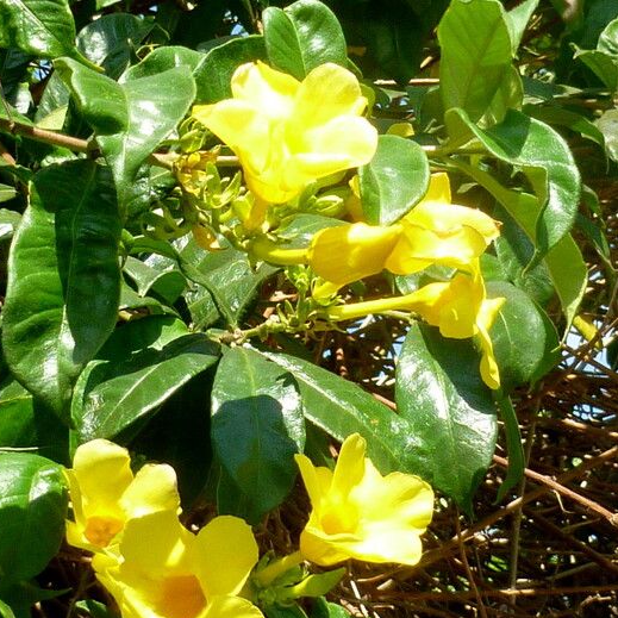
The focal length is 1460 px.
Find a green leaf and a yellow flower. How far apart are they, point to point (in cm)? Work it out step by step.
Green leaf: pixel (62, 280), depth ≈ 55.1 cm
Yellow flower: pixel (404, 241), depth ≈ 57.3 cm
Difference in the image plane ≈ 13.2 cm
Depth difference = 57.3 − 55.1 = 2.2 cm
Straight-line distance = √(difference in the image plane² + depth difference²) = √(13.2² + 2.2²) = 13.4 cm
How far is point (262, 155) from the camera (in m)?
0.531
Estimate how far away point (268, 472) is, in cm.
56.3
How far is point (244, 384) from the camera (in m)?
0.580
